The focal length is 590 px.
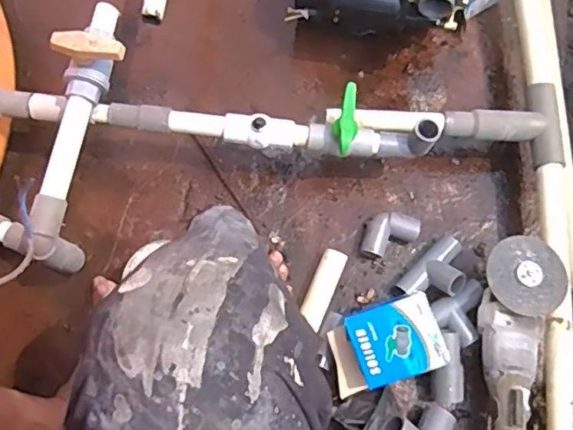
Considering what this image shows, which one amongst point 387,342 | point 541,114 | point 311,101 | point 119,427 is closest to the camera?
point 119,427

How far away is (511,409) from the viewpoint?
2.219ft

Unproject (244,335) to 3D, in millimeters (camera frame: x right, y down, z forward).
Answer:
(-20, 58, 279)

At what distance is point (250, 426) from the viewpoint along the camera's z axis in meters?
0.277

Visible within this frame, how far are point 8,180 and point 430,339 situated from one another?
2.065 feet

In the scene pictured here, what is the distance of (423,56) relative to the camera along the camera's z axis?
899 mm

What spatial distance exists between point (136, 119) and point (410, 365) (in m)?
0.449

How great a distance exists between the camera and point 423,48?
2.967 ft

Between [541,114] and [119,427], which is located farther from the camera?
[541,114]

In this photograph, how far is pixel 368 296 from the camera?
0.791 metres

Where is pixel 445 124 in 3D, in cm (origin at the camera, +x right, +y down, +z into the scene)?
(21.0, -12.0, 77.0)

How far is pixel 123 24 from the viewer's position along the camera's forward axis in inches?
35.73

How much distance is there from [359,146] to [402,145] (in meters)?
0.055

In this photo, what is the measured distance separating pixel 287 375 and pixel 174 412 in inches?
2.26

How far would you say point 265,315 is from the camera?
29.1 cm

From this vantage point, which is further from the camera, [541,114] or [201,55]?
[201,55]

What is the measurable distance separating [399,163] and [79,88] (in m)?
0.443

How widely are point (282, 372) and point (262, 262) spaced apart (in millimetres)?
63

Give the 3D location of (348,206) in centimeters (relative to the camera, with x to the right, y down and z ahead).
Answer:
(8.7, -1.2, 82.5)

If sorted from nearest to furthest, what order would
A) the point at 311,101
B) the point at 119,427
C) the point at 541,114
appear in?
the point at 119,427
the point at 541,114
the point at 311,101

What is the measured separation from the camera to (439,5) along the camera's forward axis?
0.741 meters

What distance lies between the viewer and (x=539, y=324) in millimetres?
711

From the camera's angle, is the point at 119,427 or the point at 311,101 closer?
the point at 119,427
